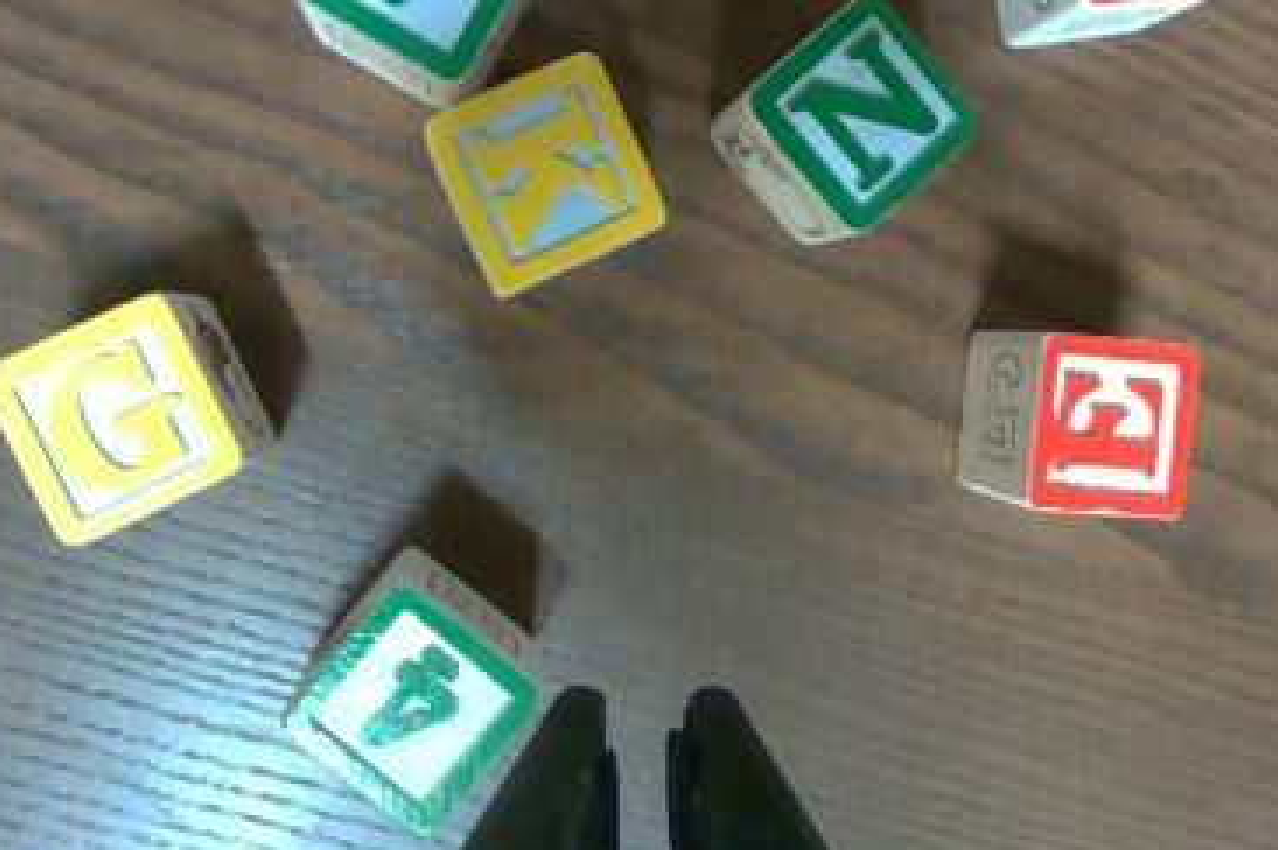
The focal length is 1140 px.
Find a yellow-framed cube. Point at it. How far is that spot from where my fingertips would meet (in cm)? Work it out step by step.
Where the fingertips would meet: pixel (623, 753), depth ≈ 9.5 cm
Yellow-framed cube: pixel (124, 404), depth ≈ 17.1 cm
Forward = object depth − fingertip depth = 17.1 − 9.5 = 7.6 cm
Right of the fingertips ≈ -7.6 cm
Down from the fingertips ≈ -2.6 cm
Straight-line distance = √(forward² + right² + down²) = √(7.6² + (-7.6)² + (-2.6)²) = 11.1 cm
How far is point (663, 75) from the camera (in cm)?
21.1
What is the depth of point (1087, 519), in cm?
22.4
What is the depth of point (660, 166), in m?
0.212
